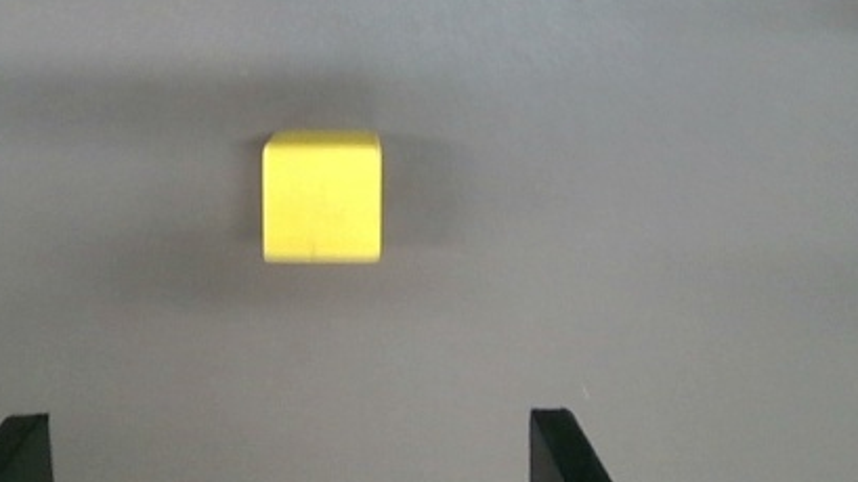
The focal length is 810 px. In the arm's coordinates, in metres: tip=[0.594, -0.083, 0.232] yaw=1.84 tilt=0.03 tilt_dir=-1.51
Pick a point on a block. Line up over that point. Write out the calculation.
Block: pixel (322, 195)
Where the gripper would land: (327, 228)
Offset right in the picture ≈ -0.001 m
Offset up in the picture ≈ 0.014 m
Picture right, in the arm's axes = (cos(yaw), sin(yaw)) = (cos(1.84), sin(1.84)) = (-0.266, 0.964)
Picture up, in the arm's axes = (-sin(yaw), cos(yaw)) = (-0.964, -0.266)
Move = offset right · picture right + offset up · picture up = -0.001 · (-0.266, 0.964) + 0.014 · (-0.964, -0.266) = (-0.013, -0.005) m
Target = tip + move = (0.594, -0.083) + (-0.013, -0.005) = (0.581, -0.088) m
Length of the move = √((-0.013)² + (-0.005)²) = 0.014 m
Lined up already (within 0.02 m)? 0.014 < 0.02, so yes
